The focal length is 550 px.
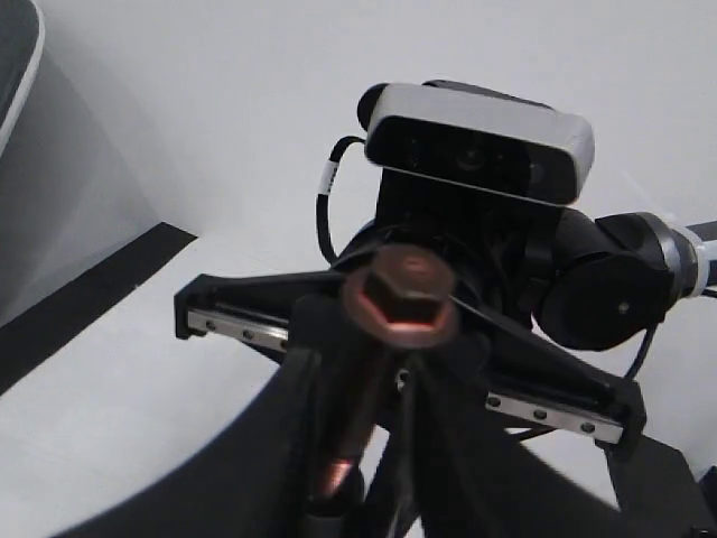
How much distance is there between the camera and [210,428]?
0.47 meters

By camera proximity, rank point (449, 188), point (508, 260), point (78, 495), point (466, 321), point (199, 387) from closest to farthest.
point (466, 321), point (449, 188), point (508, 260), point (78, 495), point (199, 387)

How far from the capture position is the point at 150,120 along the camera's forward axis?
67.4 cm

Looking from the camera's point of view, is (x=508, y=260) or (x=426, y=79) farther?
(x=426, y=79)

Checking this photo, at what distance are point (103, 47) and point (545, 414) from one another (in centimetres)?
65.5

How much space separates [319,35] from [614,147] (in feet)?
1.09

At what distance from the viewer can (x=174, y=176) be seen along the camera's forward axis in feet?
2.30

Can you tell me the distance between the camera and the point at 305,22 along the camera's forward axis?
1.936ft

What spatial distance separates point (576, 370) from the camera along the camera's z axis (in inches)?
6.58

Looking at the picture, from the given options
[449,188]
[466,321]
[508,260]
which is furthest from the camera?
[508,260]

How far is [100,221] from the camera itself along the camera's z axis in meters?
0.75

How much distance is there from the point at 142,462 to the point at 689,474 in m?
0.65

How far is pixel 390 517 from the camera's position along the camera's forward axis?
133 millimetres

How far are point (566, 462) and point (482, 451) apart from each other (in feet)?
2.04

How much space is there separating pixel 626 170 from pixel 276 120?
1.275 feet

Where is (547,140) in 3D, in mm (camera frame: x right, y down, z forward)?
(54, -30, 161)

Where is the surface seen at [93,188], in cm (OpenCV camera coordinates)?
(-34.7, -7.3, 72.9)

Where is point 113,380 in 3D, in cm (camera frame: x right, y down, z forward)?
(-20.9, 11.6, 47.6)

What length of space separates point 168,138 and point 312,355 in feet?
2.06

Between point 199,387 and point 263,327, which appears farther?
point 199,387

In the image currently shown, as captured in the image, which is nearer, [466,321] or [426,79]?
[466,321]

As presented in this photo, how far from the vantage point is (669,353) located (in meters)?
0.68

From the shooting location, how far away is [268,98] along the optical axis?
63.4 centimetres
